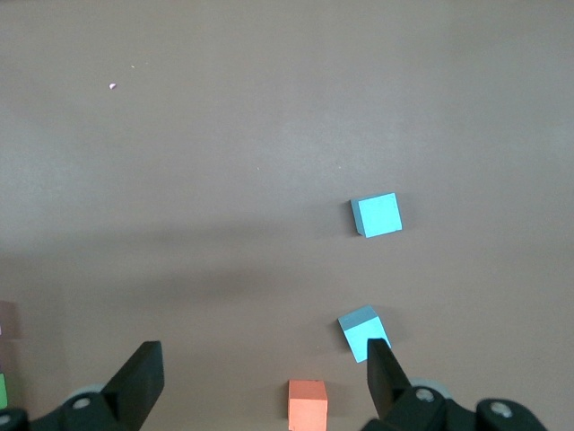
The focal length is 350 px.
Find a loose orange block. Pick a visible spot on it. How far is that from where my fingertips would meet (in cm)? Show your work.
Where the fingertips would meet: pixel (266, 343), depth ≈ 16.4 cm
Loose orange block: pixel (307, 405), depth ≈ 55.8 cm
Forward = object depth − fingertip depth = 55.8 − 16.4 = 39.4 cm
Right of the fingertips ≈ 4.0 cm
Down from the fingertips ≈ 24.5 cm
Total distance = √(forward² + right² + down²) = √(39.4² + 4.0² + 24.5²) = 46.6 cm
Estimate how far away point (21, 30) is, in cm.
55.0
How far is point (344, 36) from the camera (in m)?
0.567
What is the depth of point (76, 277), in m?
0.586
